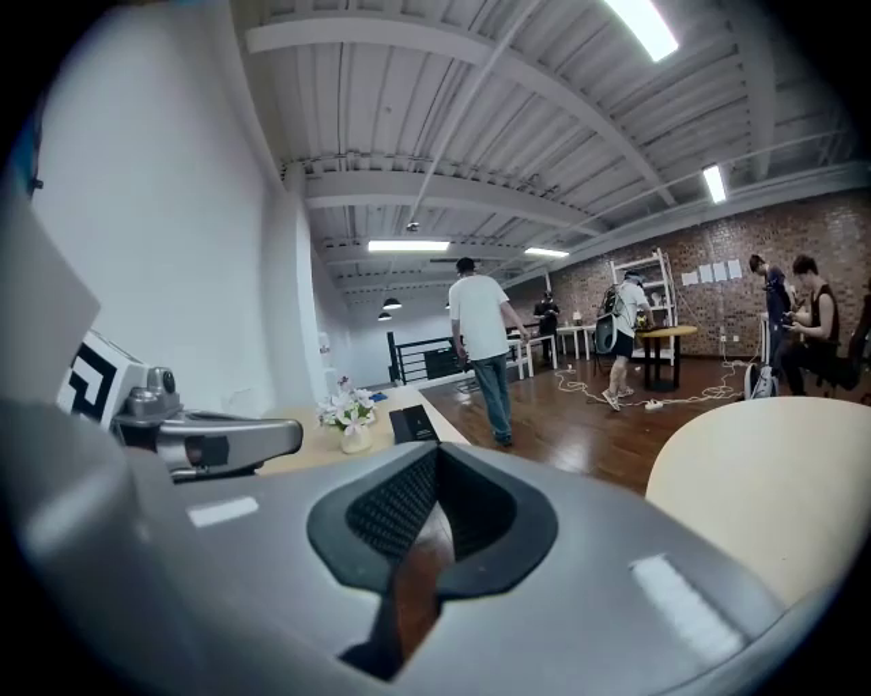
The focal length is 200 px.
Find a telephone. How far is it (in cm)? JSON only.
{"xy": [411, 423], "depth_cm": 59.6}
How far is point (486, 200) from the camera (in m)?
2.27
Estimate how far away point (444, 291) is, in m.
5.67
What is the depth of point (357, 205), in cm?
235.5
